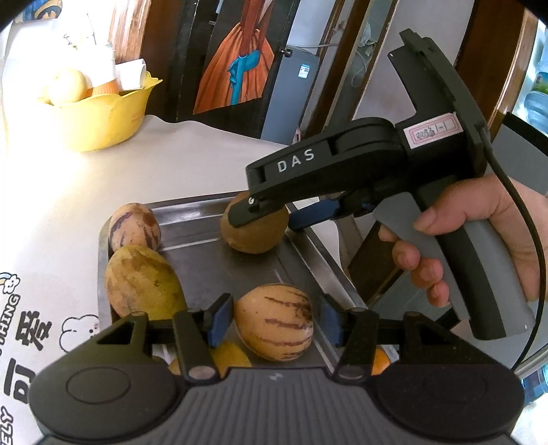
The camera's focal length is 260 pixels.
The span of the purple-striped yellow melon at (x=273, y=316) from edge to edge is 0.042 metres.
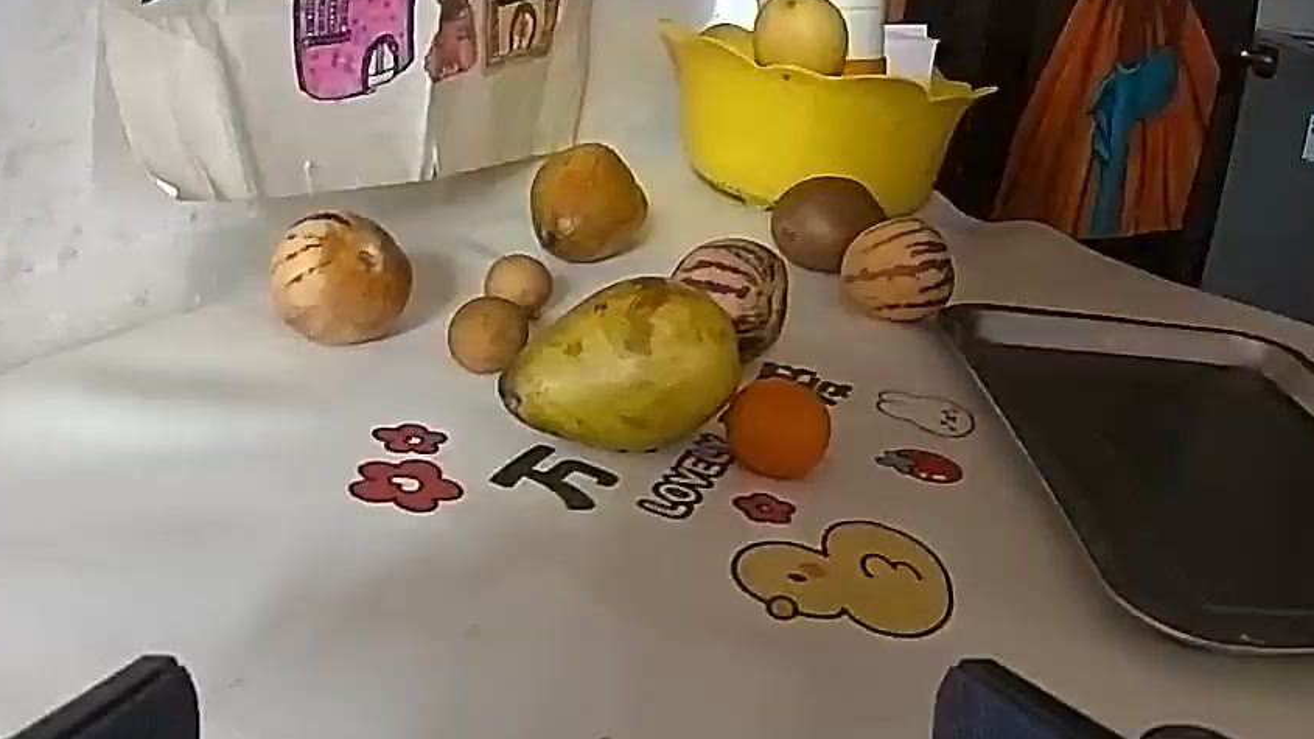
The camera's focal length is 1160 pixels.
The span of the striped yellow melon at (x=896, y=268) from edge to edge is 0.052 metres.
